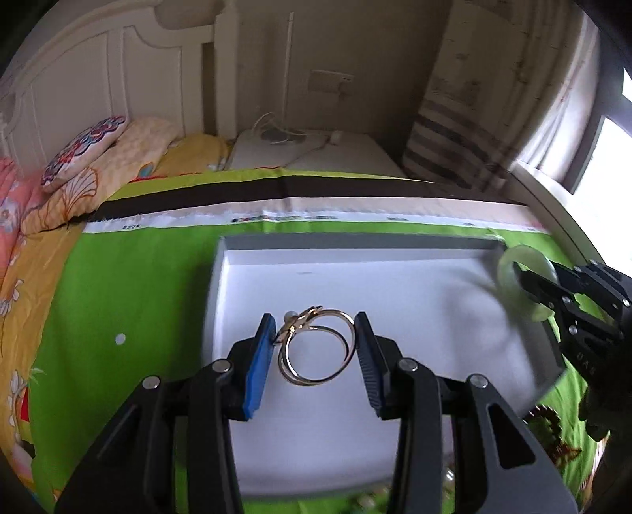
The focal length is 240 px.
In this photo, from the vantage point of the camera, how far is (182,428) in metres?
0.101

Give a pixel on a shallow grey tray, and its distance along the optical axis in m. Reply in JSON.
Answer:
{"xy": [355, 241], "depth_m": 0.198}

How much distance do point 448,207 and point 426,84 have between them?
0.802m

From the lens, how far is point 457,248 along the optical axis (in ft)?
0.722

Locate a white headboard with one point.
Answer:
[99,70]

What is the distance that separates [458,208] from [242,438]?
1.219 feet

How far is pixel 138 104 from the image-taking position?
58.4 cm

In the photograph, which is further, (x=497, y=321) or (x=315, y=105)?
(x=315, y=105)

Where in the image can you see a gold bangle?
[316,347]

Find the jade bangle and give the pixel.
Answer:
[510,260]

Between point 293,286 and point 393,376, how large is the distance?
0.121m

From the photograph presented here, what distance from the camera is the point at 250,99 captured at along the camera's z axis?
2.347ft

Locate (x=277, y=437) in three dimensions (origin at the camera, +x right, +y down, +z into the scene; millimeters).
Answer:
(-22, 103, 112)

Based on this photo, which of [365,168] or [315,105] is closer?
[365,168]

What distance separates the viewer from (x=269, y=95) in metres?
0.717

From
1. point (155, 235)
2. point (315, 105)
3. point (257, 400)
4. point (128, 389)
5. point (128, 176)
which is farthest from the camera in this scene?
point (315, 105)

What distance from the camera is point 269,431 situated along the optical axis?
0.114 meters

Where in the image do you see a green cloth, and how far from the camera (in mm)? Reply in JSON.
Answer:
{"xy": [138, 296], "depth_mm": 161}

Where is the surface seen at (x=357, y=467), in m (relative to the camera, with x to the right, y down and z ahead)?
(0.025, 0.122, 0.103)

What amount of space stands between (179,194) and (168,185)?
0.113 ft

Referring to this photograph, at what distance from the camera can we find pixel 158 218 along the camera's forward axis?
0.734 feet

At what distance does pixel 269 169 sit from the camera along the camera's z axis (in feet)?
1.011
